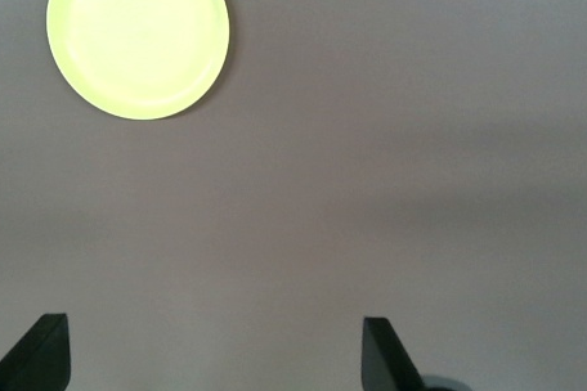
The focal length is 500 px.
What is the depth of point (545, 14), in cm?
50.5
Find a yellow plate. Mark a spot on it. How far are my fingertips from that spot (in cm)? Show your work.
Where the fingertips would meet: at (221, 329), depth ≈ 16.4 cm
Yellow plate: at (139, 26), depth ≈ 51.5 cm
Forward = object depth − fingertip depth = 51.5 − 16.4 = 35.1 cm
Right of the fingertips ≈ -10.8 cm
Down from the fingertips ≈ -18.7 cm
Straight-line distance = √(forward² + right² + down²) = √(35.1² + (-10.8)² + (-18.7)²) = 41.2 cm
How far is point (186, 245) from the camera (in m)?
0.581
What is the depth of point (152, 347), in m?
0.617
